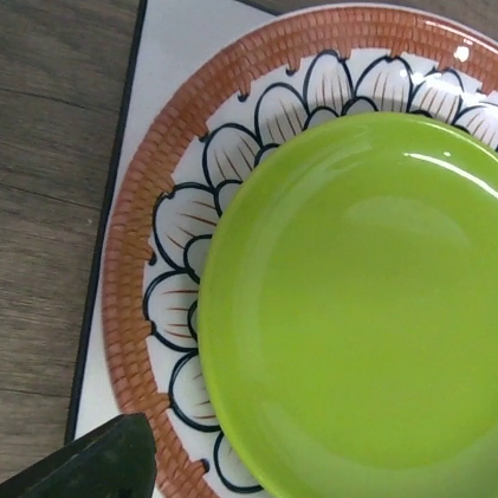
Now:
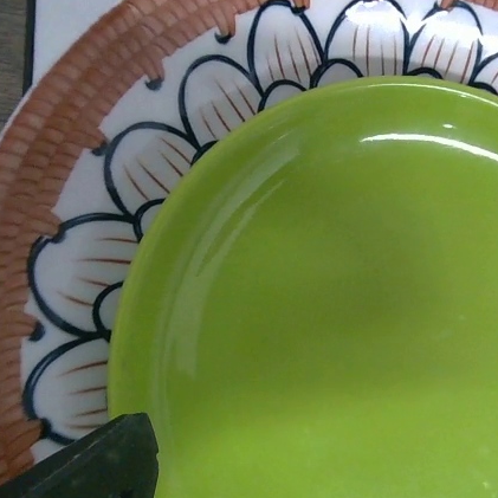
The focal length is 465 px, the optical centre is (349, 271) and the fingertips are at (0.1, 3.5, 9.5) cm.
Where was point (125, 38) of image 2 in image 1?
[233, 65]
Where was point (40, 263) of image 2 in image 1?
[159, 211]
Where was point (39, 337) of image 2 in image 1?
[153, 263]
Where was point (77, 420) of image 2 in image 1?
[170, 328]
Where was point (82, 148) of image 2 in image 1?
[194, 135]
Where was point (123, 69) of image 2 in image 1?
[227, 85]
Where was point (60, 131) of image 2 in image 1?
[185, 122]
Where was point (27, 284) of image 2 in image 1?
[151, 224]
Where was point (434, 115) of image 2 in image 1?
[429, 144]
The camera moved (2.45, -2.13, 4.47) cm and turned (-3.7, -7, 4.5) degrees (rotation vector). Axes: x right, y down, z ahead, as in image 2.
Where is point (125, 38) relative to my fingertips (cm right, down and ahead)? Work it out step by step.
Match in image 1: (233, 65)
Lens distortion: small
With the camera's turn undone = (233, 65) rotated by (3.7, 7, -4.5) degrees = (272, 41)
Shift in x = 272 − 125 = 147 px
Pixels from centre = 272 − 349 = -77 px
Depth = (focal length × move right − pixels from centre × move ahead) / shift = (465 × 2.45 − (-77) × 4.47) / 147 = (1139.25 − (-344.19)) / 147 = 1483.44 / 147 = 10.1 cm
Right of the camera = (x − centre x) × depth / focal length = (125 − 349) × 10.1 / 465 = -4.9 cm
Down from the camera = (y − centre y) × depth / focal length = (38 − 271) × 10.1 / 465 = -5.1 cm
From the fingertips = (right, down, depth) − fingertips = (-4.9, -5.1, 10.1) − (0.1, 3.5, 9.5) = (-5.0, -8.6, 0.6) cm
Would the fingertips close on that exact spot? no
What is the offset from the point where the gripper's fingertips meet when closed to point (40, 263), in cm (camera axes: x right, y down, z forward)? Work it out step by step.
Match in image 1: (159, 211)
Lens distortion: small
With the camera's turn undone = (159, 211) rotated by (3.7, 7, -4.5) degrees = (216, 196)
Shift in x = 216 − 40 = 176 px
Pixels from centre = 216 − 349 = -133 px
Depth = (focal length × move right − pixels from centre × move ahead) / shift = (465 × 2.45 − (-133) × 4.47) / 176 = (1139.25 − (-594.51)) / 176 = 1733.76 / 176 = 9.9 cm
Right of the camera = (x − centre x) × depth / focal length = (40 − 349) × 9.9 / 465 = -6.6 cm
Down from the camera = (y − centre y) × depth / focal length = (263 − 271) × 9.9 / 465 = -0.2 cm
From the fingertips = (right, down, depth) − fingertips = (-6.6, -0.2, 9.9) − (0.1, 3.5, 9.5) = (-6.7, -3.7, 0.4) cm
Would the fingertips close on that exact spot? no
